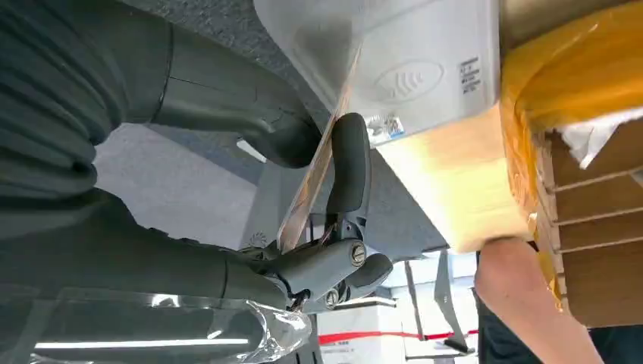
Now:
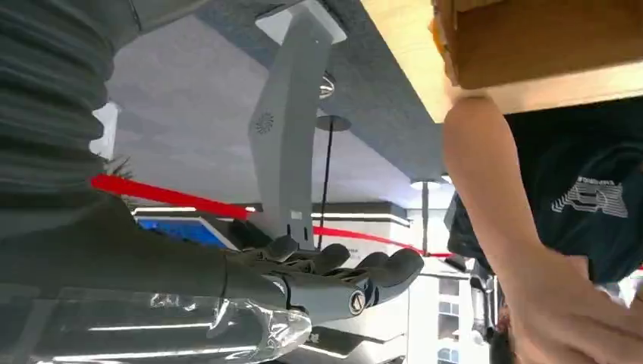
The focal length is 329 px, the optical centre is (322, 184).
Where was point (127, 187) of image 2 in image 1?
hidden
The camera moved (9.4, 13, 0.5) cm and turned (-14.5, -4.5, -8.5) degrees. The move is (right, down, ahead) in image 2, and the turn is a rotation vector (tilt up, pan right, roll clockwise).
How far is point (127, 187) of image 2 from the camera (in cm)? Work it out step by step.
In image 1: hidden, so can't triangulate
Estimated depth ≈ 125.8 cm
